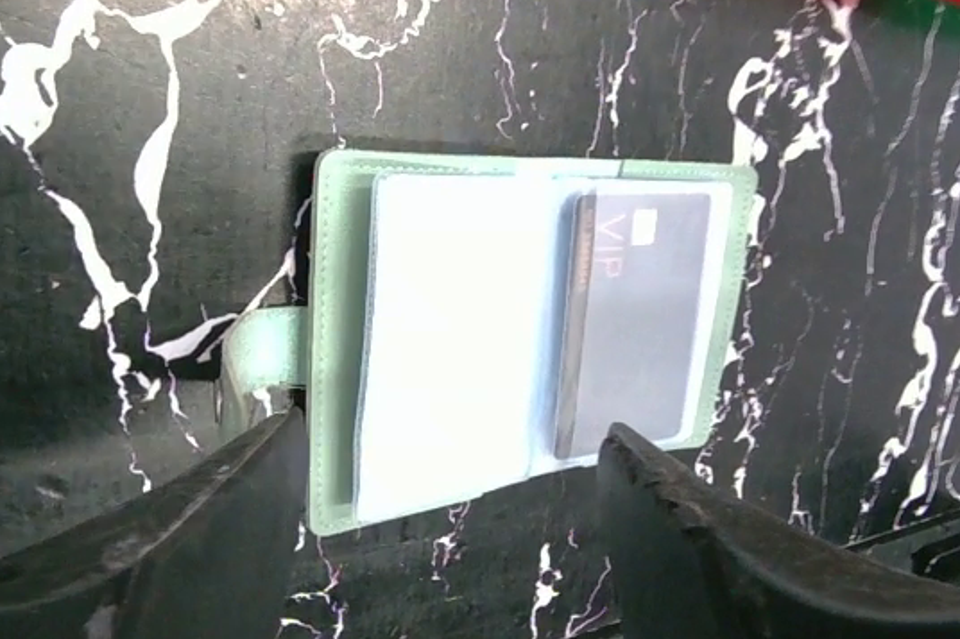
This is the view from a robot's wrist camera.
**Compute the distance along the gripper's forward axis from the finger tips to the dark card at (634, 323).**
3.2 inches

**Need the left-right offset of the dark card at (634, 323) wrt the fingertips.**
2.3 inches right

